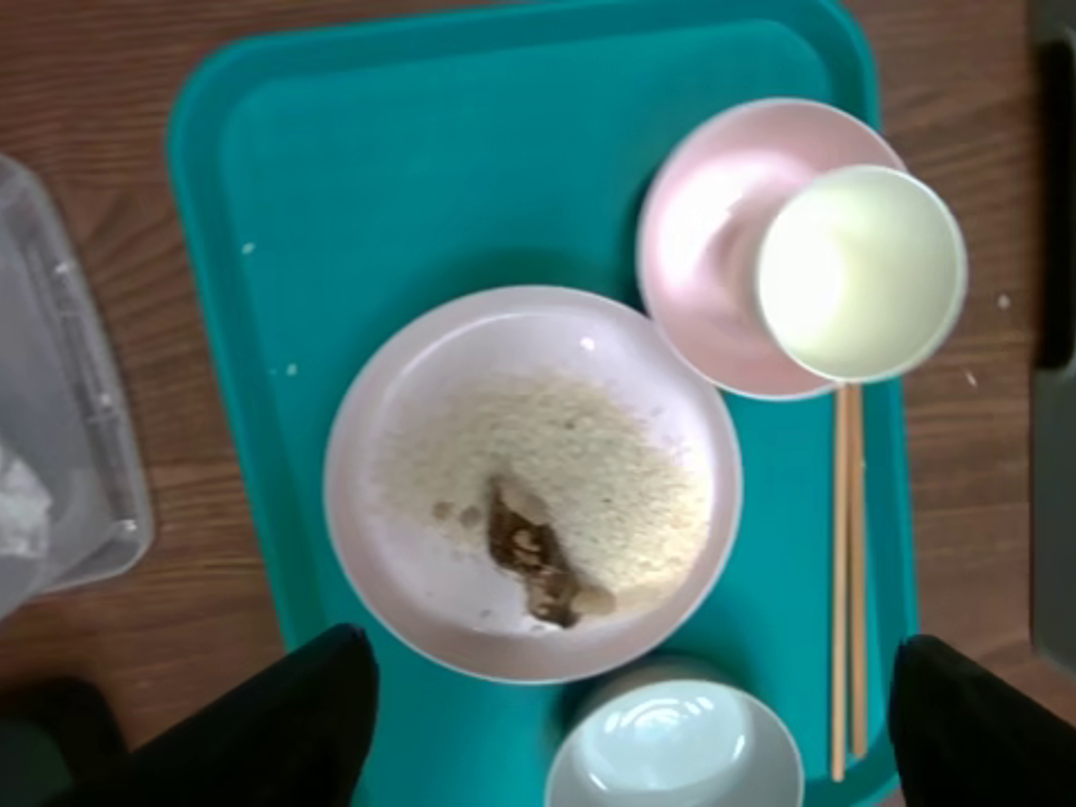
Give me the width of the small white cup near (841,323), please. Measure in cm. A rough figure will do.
I'd say 8 centimetres.
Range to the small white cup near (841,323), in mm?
Somewhere near 281 millimetres.
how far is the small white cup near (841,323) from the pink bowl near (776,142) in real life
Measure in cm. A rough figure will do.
About 8 centimetres.
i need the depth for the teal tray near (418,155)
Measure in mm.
319 millimetres.
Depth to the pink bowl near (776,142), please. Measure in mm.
About 303 millimetres from the camera.
